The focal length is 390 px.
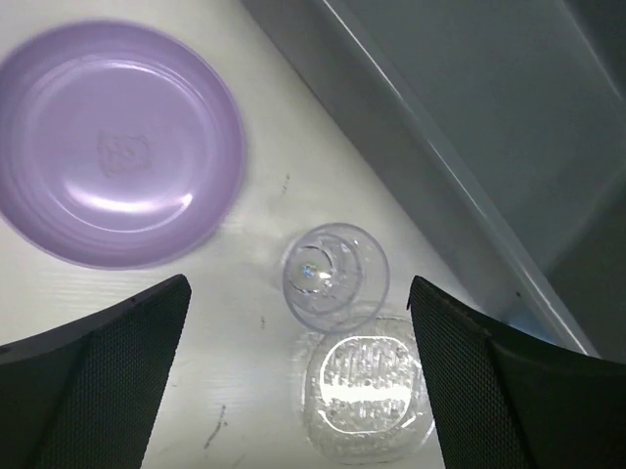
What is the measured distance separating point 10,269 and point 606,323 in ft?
1.641

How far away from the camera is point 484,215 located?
24.8 cm

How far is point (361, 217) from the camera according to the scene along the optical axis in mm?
378

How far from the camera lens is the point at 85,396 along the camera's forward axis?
81 millimetres

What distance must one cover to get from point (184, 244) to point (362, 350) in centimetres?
19.7

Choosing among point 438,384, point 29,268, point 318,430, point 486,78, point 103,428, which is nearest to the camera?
point 103,428

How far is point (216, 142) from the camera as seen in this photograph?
0.337 metres

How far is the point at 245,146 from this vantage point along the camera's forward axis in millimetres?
348

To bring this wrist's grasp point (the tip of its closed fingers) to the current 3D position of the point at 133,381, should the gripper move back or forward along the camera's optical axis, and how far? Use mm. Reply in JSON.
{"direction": "back", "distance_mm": 48}

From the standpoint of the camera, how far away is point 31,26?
0.306 metres

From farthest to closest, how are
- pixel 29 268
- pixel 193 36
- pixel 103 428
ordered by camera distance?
pixel 193 36 → pixel 29 268 → pixel 103 428

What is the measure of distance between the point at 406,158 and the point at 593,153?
30.2 centimetres

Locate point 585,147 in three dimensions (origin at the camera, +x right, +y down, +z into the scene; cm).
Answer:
(31.8, -10.7, 44.4)

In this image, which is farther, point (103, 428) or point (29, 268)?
point (29, 268)

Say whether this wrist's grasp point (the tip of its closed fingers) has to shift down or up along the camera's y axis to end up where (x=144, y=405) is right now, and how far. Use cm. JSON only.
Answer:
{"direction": "down", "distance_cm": 3.1}

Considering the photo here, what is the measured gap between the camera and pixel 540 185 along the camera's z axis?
428 millimetres

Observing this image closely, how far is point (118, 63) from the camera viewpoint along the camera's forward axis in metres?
0.319

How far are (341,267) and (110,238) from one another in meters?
0.206

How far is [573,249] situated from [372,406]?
0.282 m

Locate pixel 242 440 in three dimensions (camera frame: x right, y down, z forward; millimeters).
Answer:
(-65, 186, 351)

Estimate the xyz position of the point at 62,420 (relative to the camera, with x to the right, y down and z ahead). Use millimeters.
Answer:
(-49, 35, 74)

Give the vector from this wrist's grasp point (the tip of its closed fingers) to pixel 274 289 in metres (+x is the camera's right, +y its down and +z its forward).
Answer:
(-0.030, 0.031, 0.207)

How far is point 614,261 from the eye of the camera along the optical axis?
378mm

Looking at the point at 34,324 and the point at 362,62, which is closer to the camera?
the point at 362,62

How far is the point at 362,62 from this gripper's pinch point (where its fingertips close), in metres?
0.151

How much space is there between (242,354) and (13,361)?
0.297 m

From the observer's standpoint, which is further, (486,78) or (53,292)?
(486,78)
